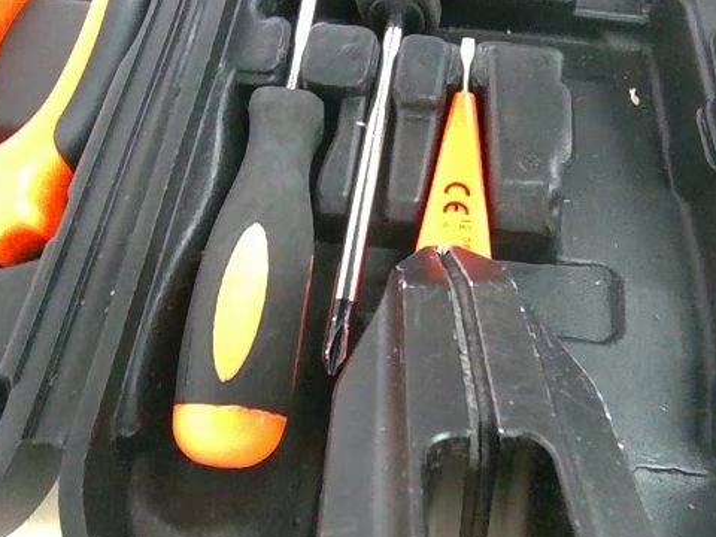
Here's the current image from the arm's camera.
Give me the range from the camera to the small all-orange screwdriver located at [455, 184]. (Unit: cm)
13.1 centimetres
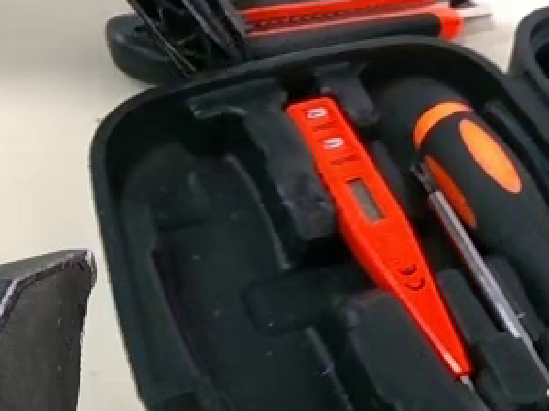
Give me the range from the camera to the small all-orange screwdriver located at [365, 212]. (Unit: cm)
22.5 centimetres
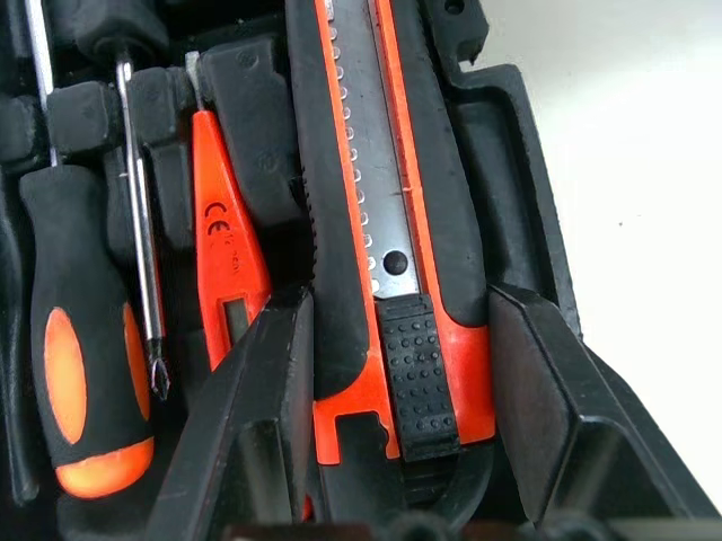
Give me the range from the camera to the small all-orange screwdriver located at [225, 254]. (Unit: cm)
10.8 centimetres
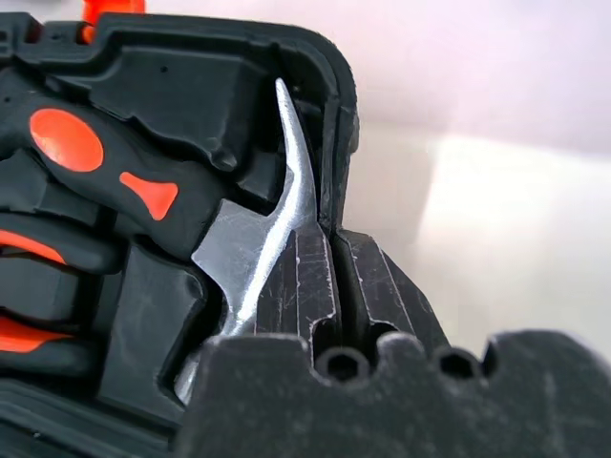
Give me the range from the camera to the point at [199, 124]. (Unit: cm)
12.0 centimetres
